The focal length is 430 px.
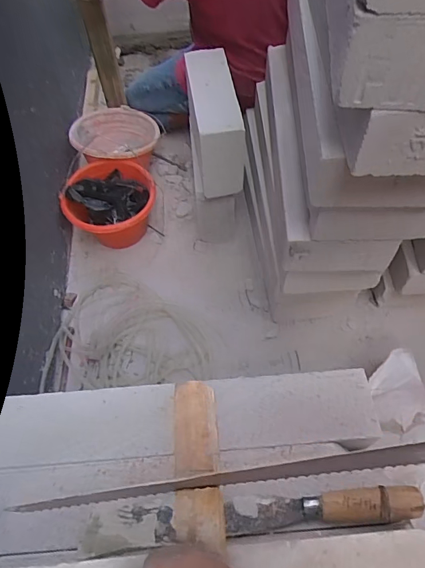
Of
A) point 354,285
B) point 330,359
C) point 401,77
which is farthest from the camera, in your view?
point 330,359

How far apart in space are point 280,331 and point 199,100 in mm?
574

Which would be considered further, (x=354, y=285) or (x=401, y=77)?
(x=354, y=285)

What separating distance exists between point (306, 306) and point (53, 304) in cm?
62.8

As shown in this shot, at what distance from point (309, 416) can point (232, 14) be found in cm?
89.8

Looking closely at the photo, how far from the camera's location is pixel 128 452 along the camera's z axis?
578 mm

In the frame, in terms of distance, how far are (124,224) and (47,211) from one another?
0.20 m

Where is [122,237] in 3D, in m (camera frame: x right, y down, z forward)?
(-0.260, -0.133, 1.250)

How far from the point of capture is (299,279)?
86.7cm

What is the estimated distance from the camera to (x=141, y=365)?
1.05 m

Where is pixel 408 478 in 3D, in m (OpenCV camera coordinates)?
(0.298, 0.295, 0.660)

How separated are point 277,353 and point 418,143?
0.66 meters

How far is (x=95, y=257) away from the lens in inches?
47.99

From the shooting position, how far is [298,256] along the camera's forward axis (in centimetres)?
79.4

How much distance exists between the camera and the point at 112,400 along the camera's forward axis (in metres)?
0.61

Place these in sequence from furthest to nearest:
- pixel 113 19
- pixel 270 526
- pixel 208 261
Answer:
pixel 113 19, pixel 208 261, pixel 270 526

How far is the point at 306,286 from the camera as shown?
2.938ft

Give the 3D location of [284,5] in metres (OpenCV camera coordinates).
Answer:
(0.169, -0.655, 1.022)

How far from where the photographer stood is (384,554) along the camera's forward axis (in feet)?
1.14

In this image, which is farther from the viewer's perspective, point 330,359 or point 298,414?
point 330,359

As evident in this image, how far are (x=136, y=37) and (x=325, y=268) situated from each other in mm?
1359

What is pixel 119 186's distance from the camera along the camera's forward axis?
1151mm
